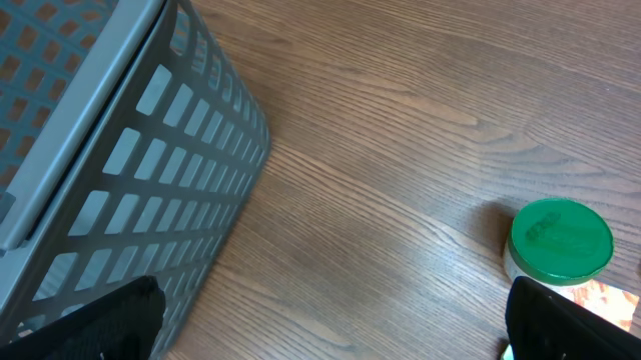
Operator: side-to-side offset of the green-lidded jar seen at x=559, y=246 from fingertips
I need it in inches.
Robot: Right by 7 in
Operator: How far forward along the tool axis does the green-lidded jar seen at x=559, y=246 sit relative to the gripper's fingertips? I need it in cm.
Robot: 13 cm
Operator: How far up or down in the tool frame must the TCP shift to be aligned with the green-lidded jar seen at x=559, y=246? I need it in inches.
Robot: Down by 3 in
